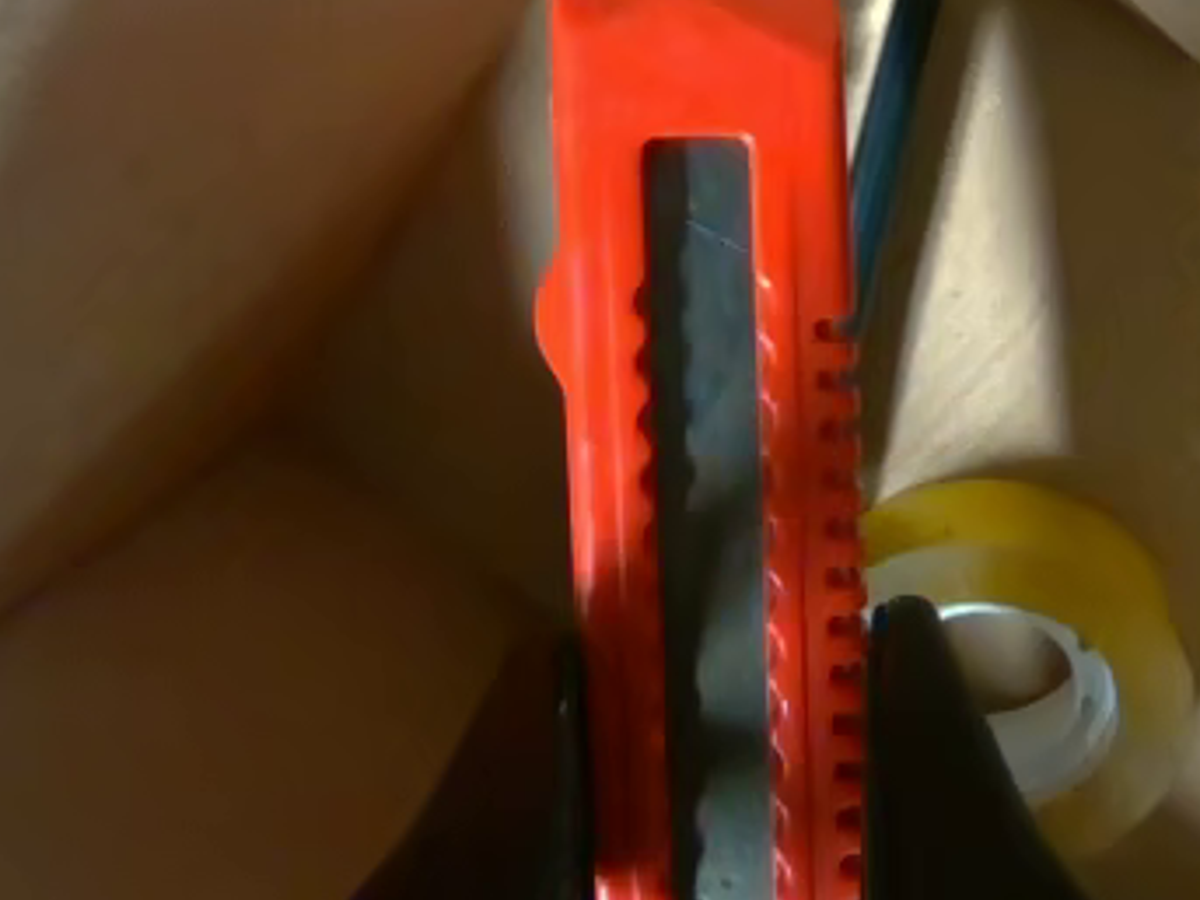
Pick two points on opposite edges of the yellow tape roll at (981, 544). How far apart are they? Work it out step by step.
Real size ≈ 5.3 cm
Edges: (942, 485), (1165, 790)
Size in pixels = √((1165 - 942)² + (790 - 485)²) = 378 px
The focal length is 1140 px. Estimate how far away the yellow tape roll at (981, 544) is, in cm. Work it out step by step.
Depth = focal length × real size / size in pixels = 1140 × 5.3 / 378 = 16.0 cm
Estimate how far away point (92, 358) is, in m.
0.115
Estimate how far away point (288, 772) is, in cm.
14.1
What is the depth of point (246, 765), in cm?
13.8
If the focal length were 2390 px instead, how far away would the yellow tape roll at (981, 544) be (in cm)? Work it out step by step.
Depth = focal length × real size / size in pixels = 2390 × 5.3 / 378 = 33.5 cm
